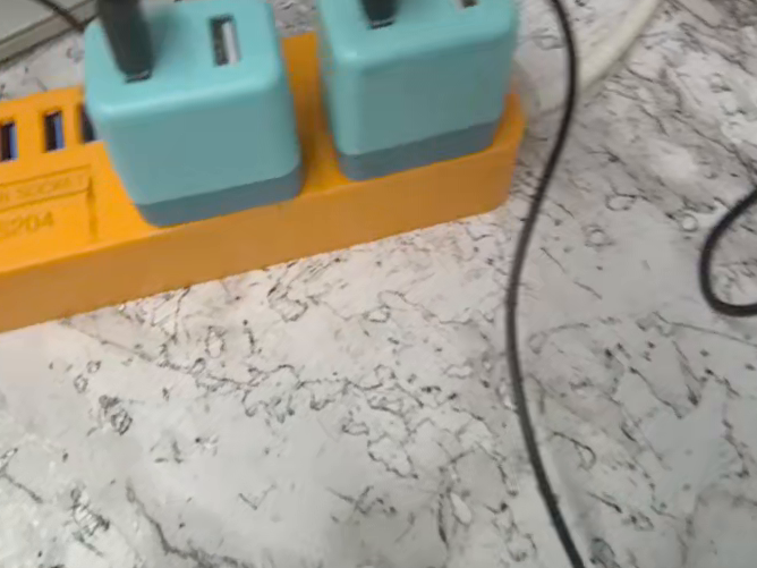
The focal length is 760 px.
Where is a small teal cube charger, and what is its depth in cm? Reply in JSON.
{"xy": [196, 128], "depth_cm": 16.1}
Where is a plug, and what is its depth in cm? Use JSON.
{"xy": [415, 76], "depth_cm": 16.4}
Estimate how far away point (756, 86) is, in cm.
24.4
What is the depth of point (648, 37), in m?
0.254
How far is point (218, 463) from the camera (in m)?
0.196
